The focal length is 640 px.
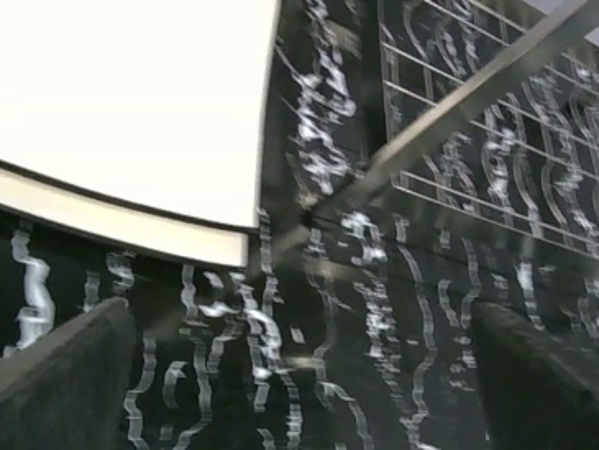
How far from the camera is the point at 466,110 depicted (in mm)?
370

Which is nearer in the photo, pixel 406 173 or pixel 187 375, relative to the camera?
pixel 187 375

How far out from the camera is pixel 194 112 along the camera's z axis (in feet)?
1.399

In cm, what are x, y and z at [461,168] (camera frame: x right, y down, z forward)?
(15.5, -5.4, 60.8)

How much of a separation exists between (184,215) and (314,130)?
0.554ft

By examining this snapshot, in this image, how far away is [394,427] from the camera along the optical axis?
0.449 metres

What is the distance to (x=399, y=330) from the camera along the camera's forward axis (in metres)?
0.486

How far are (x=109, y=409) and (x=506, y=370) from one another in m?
0.082

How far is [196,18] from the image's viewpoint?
45.4 centimetres

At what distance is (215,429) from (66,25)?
0.263m

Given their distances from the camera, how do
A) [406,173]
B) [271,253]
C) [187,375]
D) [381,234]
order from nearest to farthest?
[187,375]
[271,253]
[381,234]
[406,173]

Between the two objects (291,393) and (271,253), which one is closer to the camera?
(291,393)

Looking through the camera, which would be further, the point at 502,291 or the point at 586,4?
the point at 502,291

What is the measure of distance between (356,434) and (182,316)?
14.4cm

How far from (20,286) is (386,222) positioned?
28.5 cm

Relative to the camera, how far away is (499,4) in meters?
0.654

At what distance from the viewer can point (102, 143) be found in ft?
1.256

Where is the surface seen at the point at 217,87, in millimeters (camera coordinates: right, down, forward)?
(-56, -94, 444)

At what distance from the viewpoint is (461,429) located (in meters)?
0.480

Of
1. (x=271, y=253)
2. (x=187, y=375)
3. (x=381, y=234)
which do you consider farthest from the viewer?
(x=381, y=234)

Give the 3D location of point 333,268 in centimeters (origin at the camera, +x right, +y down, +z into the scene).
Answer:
(2.6, 3.3, 47.7)

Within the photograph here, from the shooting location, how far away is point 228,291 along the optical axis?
422 millimetres
